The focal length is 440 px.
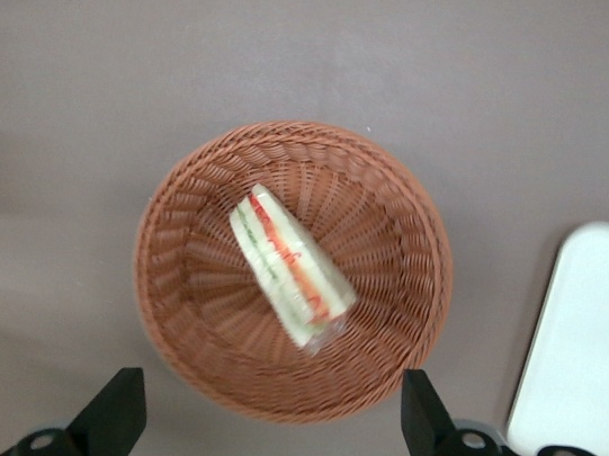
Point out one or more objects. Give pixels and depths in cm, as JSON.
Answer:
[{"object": "reddish-brown woven basket", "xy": [189, 332], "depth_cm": 44.5}, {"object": "cream tray", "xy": [605, 341], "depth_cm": 45.6}, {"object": "sandwich", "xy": [288, 265], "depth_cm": 35.4}]

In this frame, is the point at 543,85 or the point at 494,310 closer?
the point at 543,85

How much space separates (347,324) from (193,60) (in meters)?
0.301

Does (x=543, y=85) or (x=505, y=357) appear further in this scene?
(x=505, y=357)

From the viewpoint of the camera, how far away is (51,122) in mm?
433

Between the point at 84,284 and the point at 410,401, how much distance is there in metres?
0.429

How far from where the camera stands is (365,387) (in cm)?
43.0

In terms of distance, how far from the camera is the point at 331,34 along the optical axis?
0.407m

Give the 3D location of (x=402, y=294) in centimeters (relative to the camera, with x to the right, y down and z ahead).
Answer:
(9.9, 6.7, 43.8)

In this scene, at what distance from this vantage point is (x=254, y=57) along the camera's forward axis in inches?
16.29

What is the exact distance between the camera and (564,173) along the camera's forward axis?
1.391ft

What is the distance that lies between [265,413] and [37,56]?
41.0 centimetres

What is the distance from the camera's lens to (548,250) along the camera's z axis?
0.440m

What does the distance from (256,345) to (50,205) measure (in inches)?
10.14

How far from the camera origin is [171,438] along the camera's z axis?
502 millimetres

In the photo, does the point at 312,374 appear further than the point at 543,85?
Yes

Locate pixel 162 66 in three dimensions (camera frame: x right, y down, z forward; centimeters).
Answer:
(-13.5, -15.3, 41.8)

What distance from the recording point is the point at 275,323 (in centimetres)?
45.8
